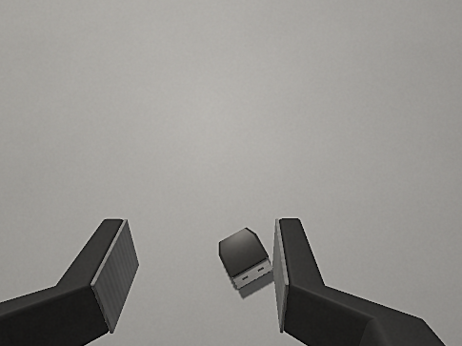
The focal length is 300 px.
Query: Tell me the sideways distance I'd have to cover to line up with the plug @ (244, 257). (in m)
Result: right by 0.013 meters
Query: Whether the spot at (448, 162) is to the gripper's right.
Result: yes
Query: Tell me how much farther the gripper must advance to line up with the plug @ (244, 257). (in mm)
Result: approx. 48 millimeters
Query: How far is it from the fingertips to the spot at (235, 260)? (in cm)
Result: approx. 7.4 centimeters
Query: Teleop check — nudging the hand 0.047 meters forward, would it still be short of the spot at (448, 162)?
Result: yes
